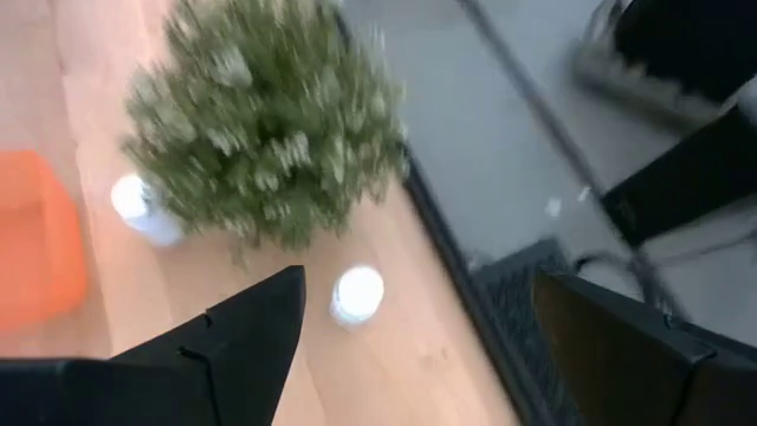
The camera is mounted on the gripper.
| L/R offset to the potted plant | left 7.2 cm |
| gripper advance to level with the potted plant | 10.9 cm |
